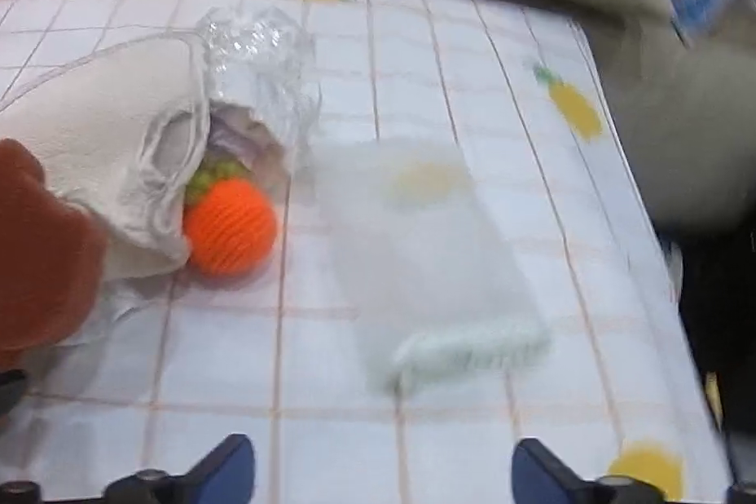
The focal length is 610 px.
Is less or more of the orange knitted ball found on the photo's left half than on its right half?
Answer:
more
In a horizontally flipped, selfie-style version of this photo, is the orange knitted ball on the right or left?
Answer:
right
